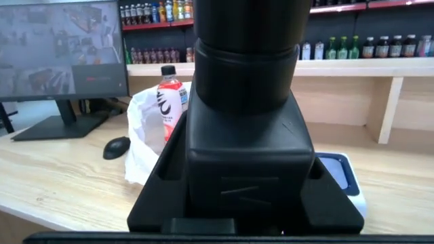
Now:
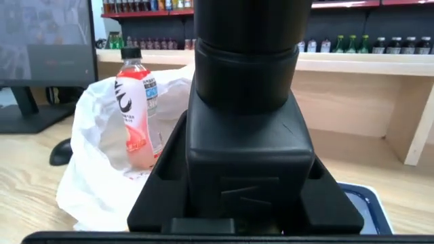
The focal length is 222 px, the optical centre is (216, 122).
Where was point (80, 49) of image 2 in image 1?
[114, 67]
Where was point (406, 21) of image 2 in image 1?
[392, 21]
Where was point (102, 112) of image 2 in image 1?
[142, 116]
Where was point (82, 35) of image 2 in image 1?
[116, 55]
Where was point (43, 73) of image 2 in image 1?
[84, 88]
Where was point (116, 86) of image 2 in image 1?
[158, 95]
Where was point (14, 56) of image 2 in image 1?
[61, 76]
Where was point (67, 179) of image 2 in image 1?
[131, 163]
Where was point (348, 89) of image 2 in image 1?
[333, 88]
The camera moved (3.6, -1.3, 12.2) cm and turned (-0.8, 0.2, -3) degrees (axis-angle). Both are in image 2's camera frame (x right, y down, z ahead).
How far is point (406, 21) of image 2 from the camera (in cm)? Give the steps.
Same point in image 1: (392, 21)
Lens distortion: small
Corrected for the turn = (392, 21) rotated by (0.8, -0.2, 3) degrees = (397, 27)
Parallax in x = 397 - 406 = -9 px, too small to triangulate
Depth by eye ~ 154.8 cm
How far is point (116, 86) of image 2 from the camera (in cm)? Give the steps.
Same point in image 1: (158, 95)
Lens distortion: small
Corrected for the turn = (158, 95) rotated by (0.8, -0.2, 3) degrees = (159, 89)
Parallax in x = 159 - 116 = 43 px
Pixels from centre = 159 - 216 = -57 px
Depth = (focal length * move right - pixels from centre * move ahead) / parallax = (222 * 3.6 - (-57) * 12.2) / 43 = (799.2 - (-695.4)) / 43 = 1494.6 / 43 = 34.8 cm
